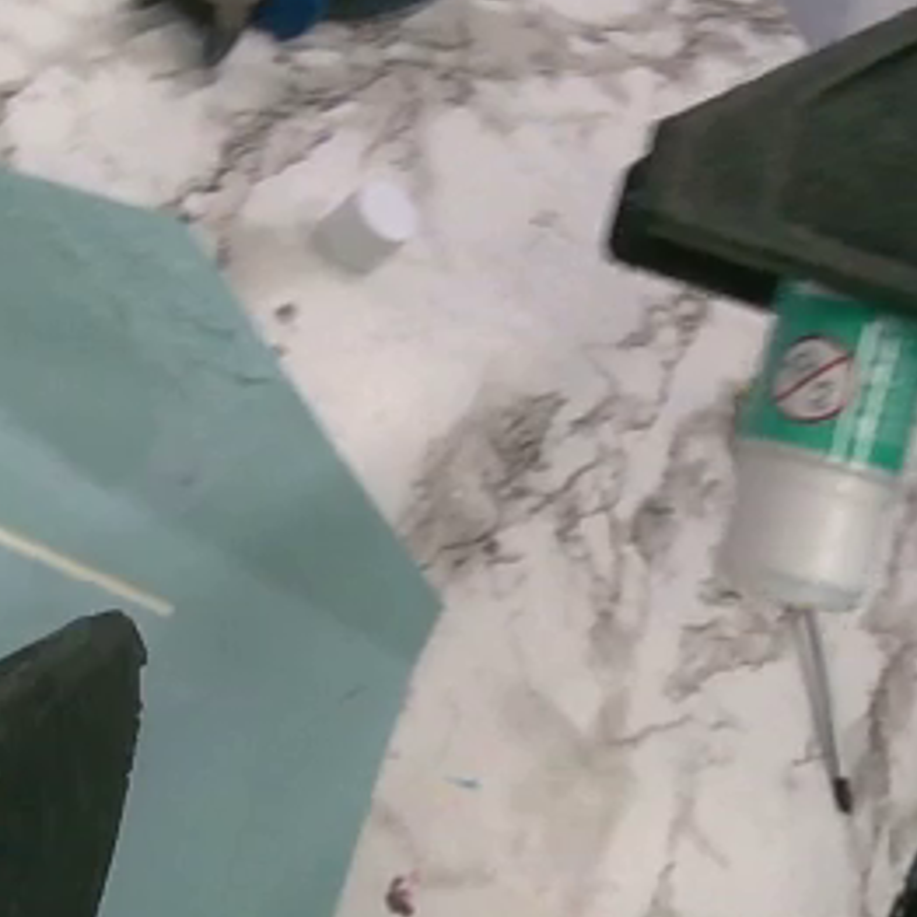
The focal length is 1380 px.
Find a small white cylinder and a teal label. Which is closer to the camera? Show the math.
Small white cylinder: at (372, 218), depth ≈ 38.1 cm
Teal label: at (848, 365), depth ≈ 14.9 cm
Comparison: 14.9 < 38.1
Closer: teal label
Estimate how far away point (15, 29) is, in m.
0.34
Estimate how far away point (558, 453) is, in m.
0.43
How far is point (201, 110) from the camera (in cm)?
37.8
